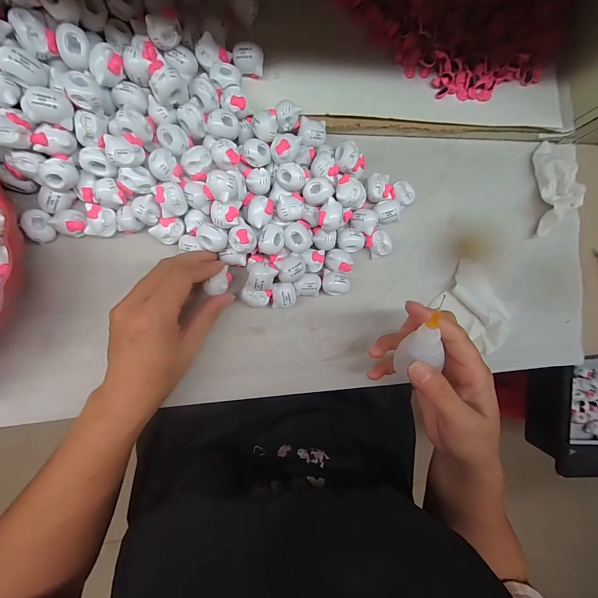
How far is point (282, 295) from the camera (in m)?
0.244
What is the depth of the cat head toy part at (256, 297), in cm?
25.2
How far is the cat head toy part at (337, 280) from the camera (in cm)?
26.1
